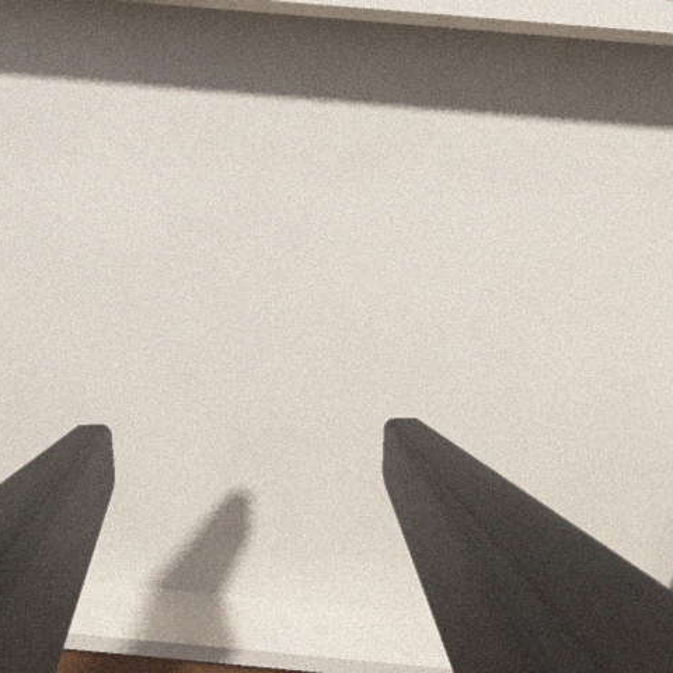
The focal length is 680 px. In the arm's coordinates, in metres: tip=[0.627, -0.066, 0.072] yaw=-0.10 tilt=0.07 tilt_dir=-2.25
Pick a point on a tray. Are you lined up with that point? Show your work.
Tray: at (236, 292)
Spot straight below the gripper: (253, 353)
Gap right in the image ≈ -0.005 m
Gap up in the image ≈ 0.018 m
Image right, in the arm's axes = (cos(yaw), sin(yaw)) = (cos(-0.10), sin(-0.10)) = (0.995, -0.100)
Image up, in the arm's axes = (-sin(yaw), cos(yaw)) = (0.100, 0.995)
Move = gap right * image right + gap up * image up = -0.005 * (0.995, -0.100) + 0.018 * (0.100, 0.995) = (-0.003, 0.018) m
New position = tip + move = (0.627, -0.066) + (-0.003, 0.018) = (0.624, -0.048) m
Distance to move = sqrt((-0.003)^2 + 0.018^2) = 0.018 m
Lined up (within 0.02 m)? 0.018 < 0.02, so yes
